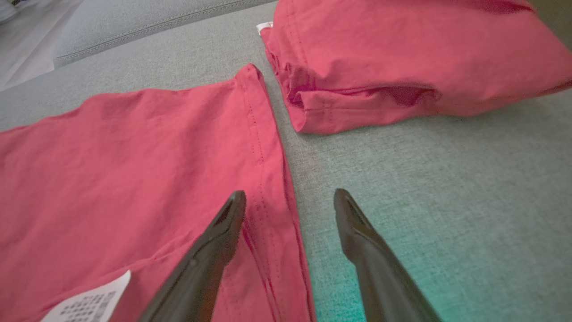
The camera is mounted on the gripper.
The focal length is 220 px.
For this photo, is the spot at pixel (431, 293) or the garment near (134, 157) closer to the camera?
I'd say the spot at pixel (431, 293).

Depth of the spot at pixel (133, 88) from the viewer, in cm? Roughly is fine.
Depth: 18 cm.

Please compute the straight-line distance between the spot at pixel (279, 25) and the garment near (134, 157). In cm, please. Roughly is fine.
About 14 cm, straight-line.

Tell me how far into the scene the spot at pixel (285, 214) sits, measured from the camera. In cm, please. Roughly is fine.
11 cm or so.

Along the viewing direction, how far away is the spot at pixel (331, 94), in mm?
Its depth is about 126 mm.

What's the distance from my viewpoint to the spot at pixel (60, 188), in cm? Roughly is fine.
Roughly 13 cm from the viewpoint.

